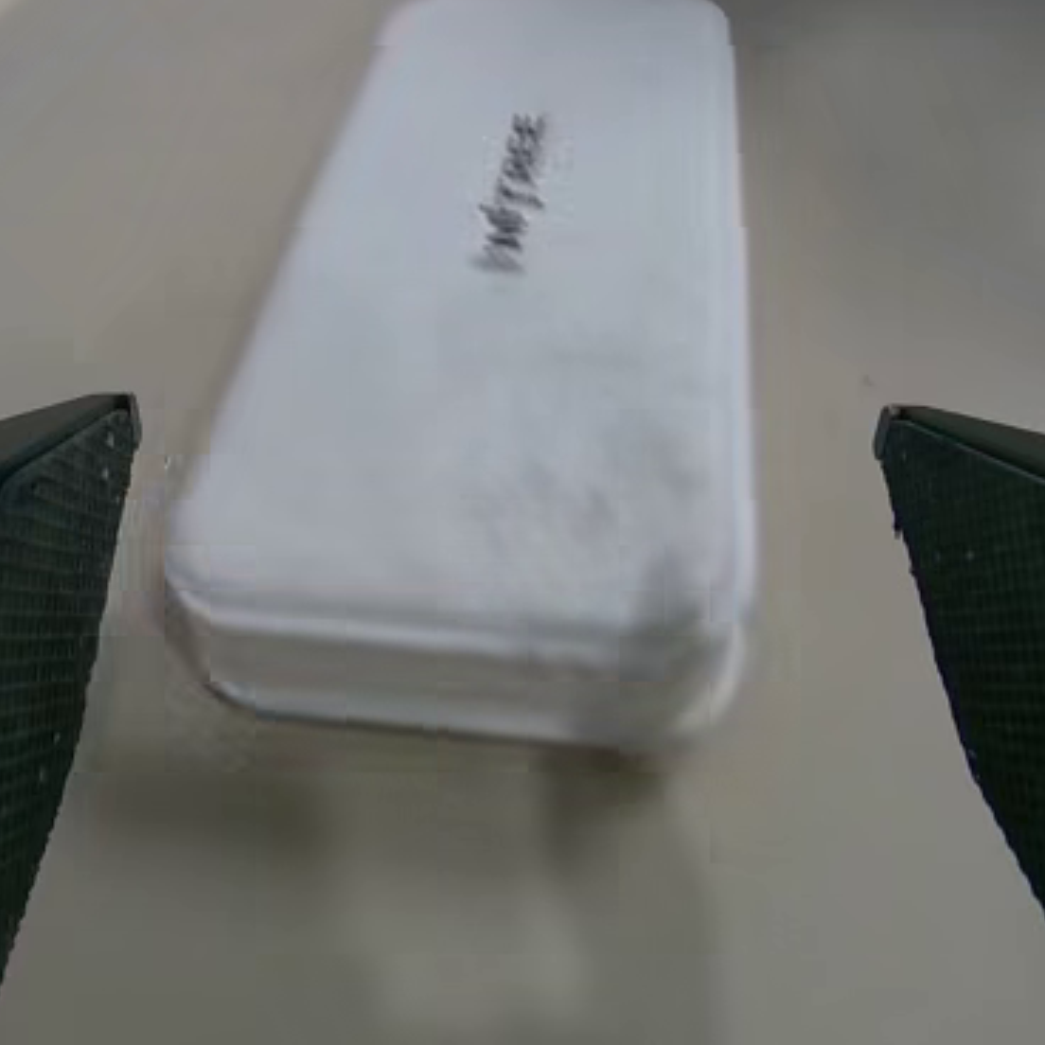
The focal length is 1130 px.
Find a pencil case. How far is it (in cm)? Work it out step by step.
Position in the image: (512, 367)
Opposite edges: (237, 367), (751, 367)
Apparent span = 751 − 237 = 514 px
True span ≈ 7.3 cm
Distance from the camera = focal length × true span ÷ apparent span = 1130 × 7.3 ÷ 514 = 16.0 cm
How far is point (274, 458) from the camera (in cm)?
15.0
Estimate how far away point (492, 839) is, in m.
0.139
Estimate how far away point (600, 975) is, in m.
0.130
